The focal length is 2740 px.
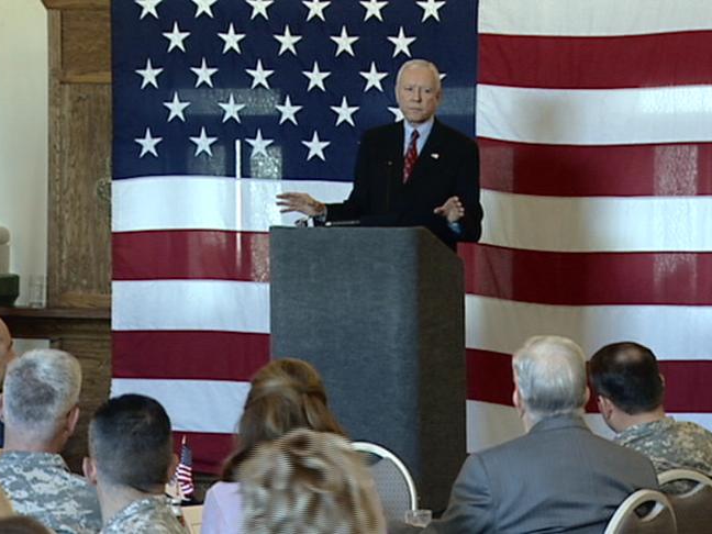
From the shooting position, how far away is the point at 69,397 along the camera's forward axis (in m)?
6.50

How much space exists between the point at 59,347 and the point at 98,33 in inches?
63.5

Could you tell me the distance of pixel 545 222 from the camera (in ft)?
41.0

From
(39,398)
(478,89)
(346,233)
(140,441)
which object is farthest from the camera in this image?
(478,89)

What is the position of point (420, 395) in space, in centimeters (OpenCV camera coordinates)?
(20, 40, 863)

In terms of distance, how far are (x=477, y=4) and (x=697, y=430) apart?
586cm

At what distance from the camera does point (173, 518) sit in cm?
531

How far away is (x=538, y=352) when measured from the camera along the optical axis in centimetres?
632

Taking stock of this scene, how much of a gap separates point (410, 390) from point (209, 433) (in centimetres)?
481

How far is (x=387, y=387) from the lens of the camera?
8639mm

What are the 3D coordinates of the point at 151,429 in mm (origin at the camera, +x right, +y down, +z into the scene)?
(-409, 324, 5481)

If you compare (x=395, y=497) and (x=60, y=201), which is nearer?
(x=395, y=497)

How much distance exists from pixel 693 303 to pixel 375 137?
238cm

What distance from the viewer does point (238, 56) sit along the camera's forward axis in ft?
43.1

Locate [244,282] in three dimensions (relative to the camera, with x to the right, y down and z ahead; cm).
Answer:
(-54, 8, 1324)

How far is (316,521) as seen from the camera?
3562 millimetres

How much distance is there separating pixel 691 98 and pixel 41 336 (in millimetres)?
3807

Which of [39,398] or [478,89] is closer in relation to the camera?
[39,398]

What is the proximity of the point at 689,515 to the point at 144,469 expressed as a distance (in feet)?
4.36

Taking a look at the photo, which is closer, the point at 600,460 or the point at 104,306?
the point at 600,460

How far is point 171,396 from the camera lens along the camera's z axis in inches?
530

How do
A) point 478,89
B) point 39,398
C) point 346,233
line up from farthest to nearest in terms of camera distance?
point 478,89 > point 346,233 > point 39,398

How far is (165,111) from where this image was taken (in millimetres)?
13305
